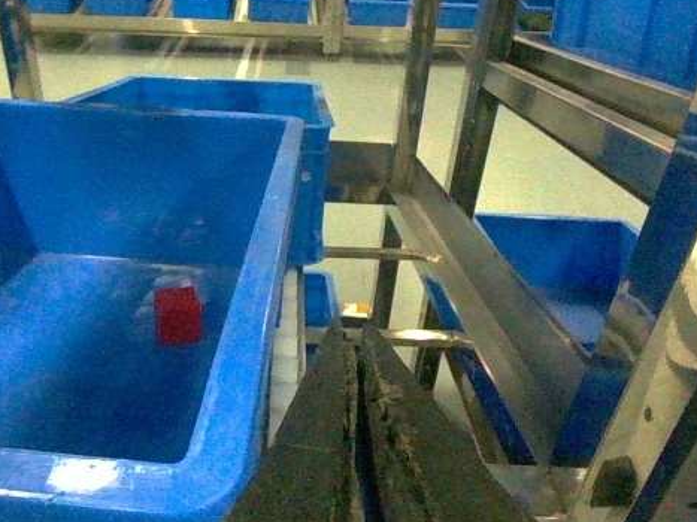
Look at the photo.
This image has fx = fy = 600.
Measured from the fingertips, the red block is 426 millimetres away.
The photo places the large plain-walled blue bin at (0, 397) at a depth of 448 millimetres.
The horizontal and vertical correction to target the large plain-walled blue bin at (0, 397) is 236 millimetres to the left and 281 millimetres down.
